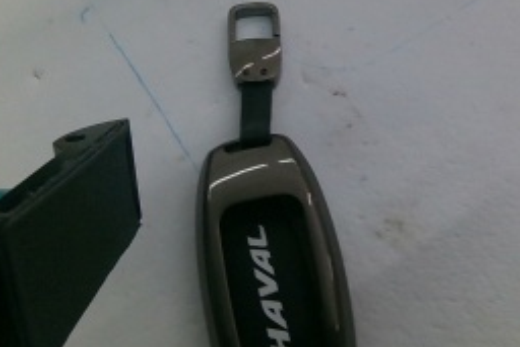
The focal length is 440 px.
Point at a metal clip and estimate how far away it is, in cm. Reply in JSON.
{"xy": [252, 53], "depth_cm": 17.0}
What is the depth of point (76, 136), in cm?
8.5
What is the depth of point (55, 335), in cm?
6.5
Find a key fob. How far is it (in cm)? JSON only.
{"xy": [275, 283], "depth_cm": 12.0}
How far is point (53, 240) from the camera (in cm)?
6.5
